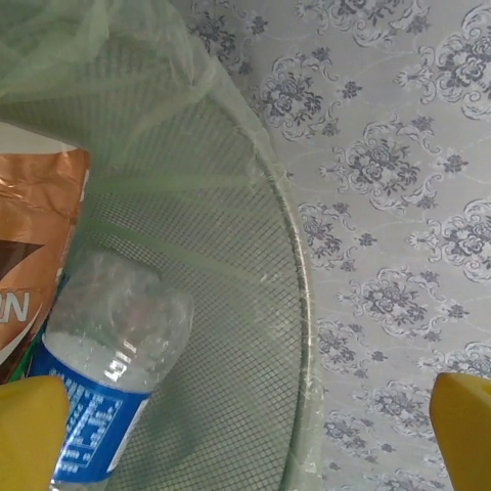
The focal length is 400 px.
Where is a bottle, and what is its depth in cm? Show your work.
Location: (117, 332)
Edges: (36, 351), (147, 400)
Apparent size = sqrt((147 - 36)**2 + (400 - 351)**2) = 121 px
True size ~ 5.3 cm
Depth = focal length * true size / apparent size = 400 * 5.3 / 121 = 17.5 cm
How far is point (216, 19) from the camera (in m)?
0.316
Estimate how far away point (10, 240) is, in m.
0.150
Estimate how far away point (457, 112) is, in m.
0.254
